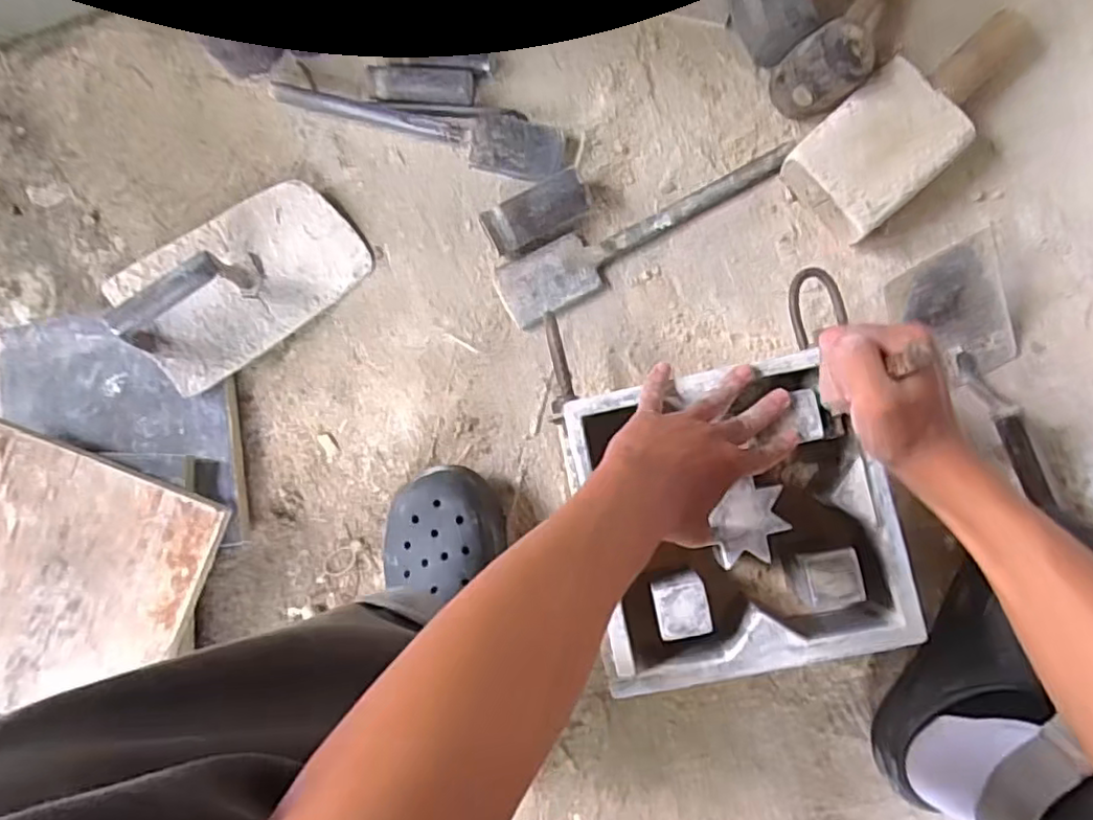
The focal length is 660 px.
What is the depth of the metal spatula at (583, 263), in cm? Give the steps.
Edges: (498, 294), (794, 147)
Actual span ≈ 32.5 cm
Span in the image = sqrt((794 - 498)^2 + (294 - 147)^2) = 330 px
Distance from the camera = focal length * actual span / span in the image = 660 * 32.5 / 330 = 65.0 cm
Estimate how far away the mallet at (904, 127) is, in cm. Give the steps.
Edges: (808, 212), (1025, 19)
Actual span ≈ 27.2 cm
Span in the image = sqrt((1025 - 808)^2 + (212 - 19)^2) = 290 px
Distance from the camera = focal length * actual span / span in the image = 660 * 27.2 / 290 = 61.9 cm
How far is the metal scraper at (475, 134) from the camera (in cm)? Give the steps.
Edges: (271, 86), (570, 160)
Actual span ≈ 31.9 cm
Span in the image = sqrt((570 - 271)^2 + (160 - 86)^2) = 308 px
Distance from the camera = focal length * actual span / span in the image = 660 * 31.9 / 308 = 68.4 cm
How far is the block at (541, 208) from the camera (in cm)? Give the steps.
Edges: (488, 238), (587, 189)
Actual span ≈ 10.8 cm
Span in the image = sqrt((587 - 488)^2 + (238 - 189)^2) = 110 px
Distance from the camera = focal length * actual span / span in the image = 660 * 10.8 / 110 = 64.8 cm
